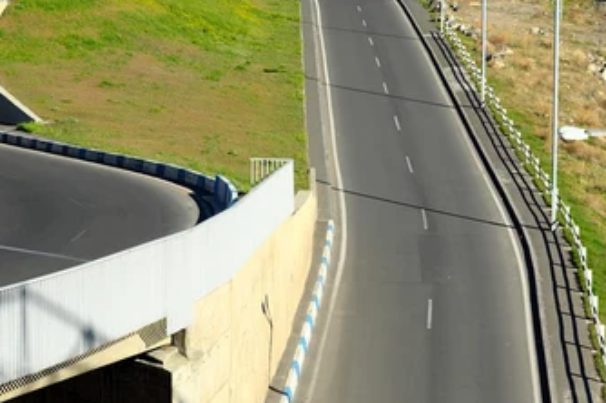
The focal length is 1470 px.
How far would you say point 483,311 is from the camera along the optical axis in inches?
1390

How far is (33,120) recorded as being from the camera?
49.8 meters

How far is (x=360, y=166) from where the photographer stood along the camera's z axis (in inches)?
1927

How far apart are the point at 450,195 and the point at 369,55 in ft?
77.7

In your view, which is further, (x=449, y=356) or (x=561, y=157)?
(x=561, y=157)

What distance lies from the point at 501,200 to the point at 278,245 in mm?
13691

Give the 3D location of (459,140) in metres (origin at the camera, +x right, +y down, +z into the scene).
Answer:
(5.61, -2.17, 52.63)

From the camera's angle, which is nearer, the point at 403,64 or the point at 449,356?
the point at 449,356

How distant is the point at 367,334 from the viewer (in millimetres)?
33924

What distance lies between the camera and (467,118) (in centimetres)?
5592

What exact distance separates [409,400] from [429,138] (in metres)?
23.5

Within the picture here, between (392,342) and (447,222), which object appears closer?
(392,342)

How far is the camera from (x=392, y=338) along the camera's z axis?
3361 cm

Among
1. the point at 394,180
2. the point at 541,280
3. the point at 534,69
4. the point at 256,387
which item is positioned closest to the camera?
the point at 256,387

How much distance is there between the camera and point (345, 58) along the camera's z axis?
2649 inches

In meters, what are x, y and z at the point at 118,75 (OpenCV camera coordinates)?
(-7.42, -5.08, 59.26)

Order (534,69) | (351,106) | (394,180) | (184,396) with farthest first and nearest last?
(534,69)
(351,106)
(394,180)
(184,396)

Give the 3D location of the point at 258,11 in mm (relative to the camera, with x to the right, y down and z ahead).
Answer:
(-2403, -10249, 79406)

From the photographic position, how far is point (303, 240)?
124 feet

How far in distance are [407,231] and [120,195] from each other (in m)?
8.78

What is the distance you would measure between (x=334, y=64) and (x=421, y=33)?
29.8ft

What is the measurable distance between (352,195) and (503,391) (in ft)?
51.0

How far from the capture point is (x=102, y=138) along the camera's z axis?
155 feet
